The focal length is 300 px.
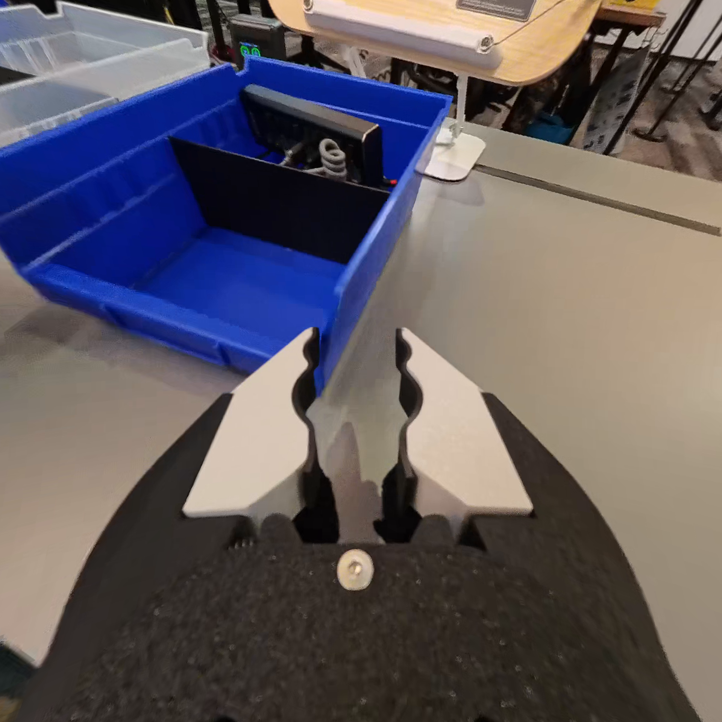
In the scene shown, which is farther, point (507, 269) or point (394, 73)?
point (394, 73)

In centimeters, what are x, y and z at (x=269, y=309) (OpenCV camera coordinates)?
(-7.6, -4.2, 25.0)

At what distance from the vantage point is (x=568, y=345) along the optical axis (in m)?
0.253

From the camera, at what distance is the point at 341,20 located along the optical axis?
0.308 metres

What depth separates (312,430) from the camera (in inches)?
3.18

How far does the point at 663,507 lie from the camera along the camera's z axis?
0.184 meters

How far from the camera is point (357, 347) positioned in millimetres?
237

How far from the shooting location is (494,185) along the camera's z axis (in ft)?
1.335

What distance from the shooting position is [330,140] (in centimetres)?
25.9

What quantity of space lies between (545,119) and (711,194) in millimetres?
1755

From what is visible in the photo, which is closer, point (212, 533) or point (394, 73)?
point (212, 533)

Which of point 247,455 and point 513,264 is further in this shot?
point 513,264

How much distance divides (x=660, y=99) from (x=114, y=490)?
16.859 feet

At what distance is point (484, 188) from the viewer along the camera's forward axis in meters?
0.401

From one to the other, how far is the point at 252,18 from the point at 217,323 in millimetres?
586

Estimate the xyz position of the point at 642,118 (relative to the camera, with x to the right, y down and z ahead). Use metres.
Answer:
(2.555, -2.204, 2.750)

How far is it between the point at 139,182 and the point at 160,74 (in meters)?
0.175

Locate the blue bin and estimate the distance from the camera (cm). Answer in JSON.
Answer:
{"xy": [117, 219], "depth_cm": 22.8}
